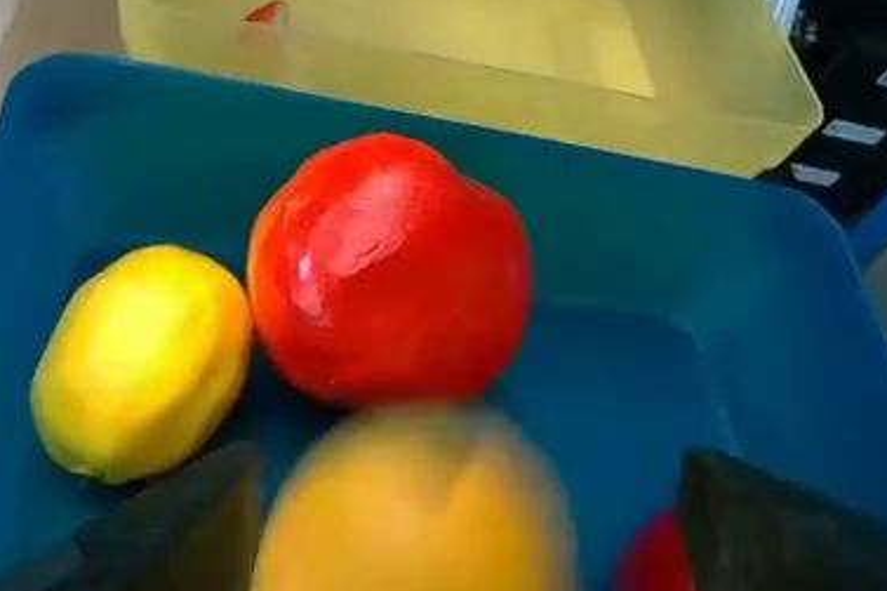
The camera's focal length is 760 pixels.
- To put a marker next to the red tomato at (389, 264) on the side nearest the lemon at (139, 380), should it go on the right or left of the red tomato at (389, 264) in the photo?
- Left
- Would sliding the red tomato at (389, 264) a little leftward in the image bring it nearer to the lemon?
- Yes
